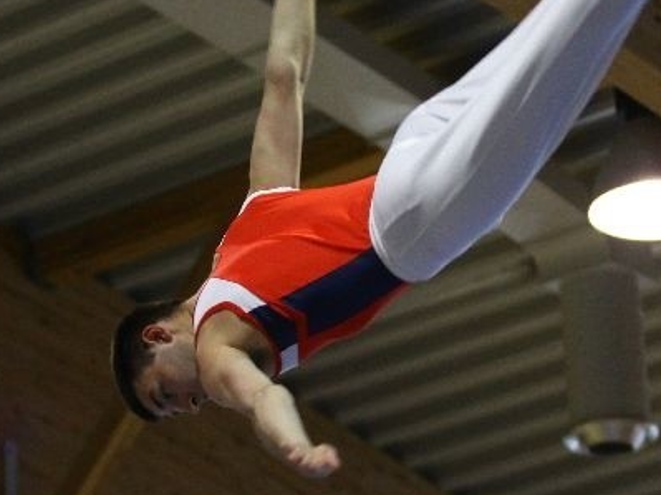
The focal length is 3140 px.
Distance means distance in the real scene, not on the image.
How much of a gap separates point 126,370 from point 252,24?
14.6 feet

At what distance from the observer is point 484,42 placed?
40.6 feet

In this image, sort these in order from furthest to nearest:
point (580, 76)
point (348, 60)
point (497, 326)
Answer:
point (497, 326) > point (348, 60) > point (580, 76)

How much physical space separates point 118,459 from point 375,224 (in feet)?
21.2

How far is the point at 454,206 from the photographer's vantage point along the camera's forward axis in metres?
6.59

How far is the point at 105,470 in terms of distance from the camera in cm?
1306

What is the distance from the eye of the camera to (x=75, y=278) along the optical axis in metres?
13.6

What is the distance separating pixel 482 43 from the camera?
40.6 ft

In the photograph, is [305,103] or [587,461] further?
[587,461]

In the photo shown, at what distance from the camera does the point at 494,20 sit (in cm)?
1224

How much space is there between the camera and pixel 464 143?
6.54 m

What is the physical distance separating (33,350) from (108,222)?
635 mm

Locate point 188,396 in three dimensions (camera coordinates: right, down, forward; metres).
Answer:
(-0.32, 0.33, 7.05)

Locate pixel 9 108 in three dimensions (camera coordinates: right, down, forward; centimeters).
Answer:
(-133, -57, 1299)

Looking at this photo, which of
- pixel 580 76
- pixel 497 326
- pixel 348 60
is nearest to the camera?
pixel 580 76

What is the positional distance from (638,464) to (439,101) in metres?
9.06

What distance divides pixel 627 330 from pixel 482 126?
20.1 feet

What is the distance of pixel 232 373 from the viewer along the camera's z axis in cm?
664

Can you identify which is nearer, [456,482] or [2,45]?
[2,45]

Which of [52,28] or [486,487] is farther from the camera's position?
[486,487]

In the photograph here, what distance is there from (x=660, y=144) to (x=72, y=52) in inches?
102

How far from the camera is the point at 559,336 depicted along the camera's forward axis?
14528 mm

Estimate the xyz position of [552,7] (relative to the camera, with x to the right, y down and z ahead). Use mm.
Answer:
(453, -490, 6426)
